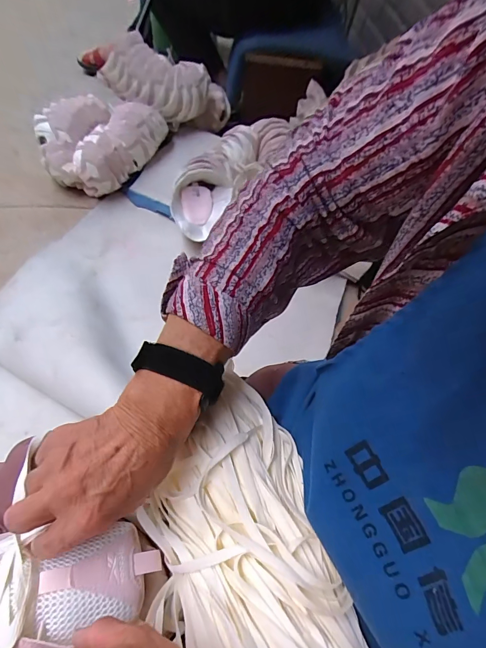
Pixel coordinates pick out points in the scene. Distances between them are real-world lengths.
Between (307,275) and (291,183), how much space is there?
0.084 m

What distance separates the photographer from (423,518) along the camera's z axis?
0.198 meters

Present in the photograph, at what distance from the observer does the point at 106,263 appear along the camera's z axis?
3.438 feet

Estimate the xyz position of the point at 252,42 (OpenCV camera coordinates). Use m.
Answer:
(0.021, -0.874, 1.361)

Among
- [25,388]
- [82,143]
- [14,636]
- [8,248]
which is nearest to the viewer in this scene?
[14,636]

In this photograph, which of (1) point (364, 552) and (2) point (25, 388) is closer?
(1) point (364, 552)

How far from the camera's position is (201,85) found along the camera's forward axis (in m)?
1.424

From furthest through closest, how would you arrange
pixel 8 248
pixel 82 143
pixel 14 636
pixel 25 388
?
pixel 82 143 → pixel 8 248 → pixel 25 388 → pixel 14 636

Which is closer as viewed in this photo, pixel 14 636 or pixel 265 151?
pixel 14 636

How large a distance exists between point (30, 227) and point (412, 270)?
1166mm

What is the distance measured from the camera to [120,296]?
0.979 metres

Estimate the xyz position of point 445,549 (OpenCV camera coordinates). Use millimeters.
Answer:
(111, 125, 182)

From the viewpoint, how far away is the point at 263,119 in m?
1.215

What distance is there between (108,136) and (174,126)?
30.4 centimetres

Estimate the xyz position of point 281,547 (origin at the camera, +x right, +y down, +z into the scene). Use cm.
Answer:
(2.9, 16.9, 24.4)

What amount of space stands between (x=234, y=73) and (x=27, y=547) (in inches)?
60.74

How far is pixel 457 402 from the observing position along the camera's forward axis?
0.193 m

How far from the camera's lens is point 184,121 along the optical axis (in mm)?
1429

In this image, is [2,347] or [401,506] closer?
[401,506]

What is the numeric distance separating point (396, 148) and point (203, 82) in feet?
4.594

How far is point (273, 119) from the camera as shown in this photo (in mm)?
1205

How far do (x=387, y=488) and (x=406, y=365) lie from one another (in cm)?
7.8

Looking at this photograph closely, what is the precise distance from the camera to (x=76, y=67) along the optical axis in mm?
1983
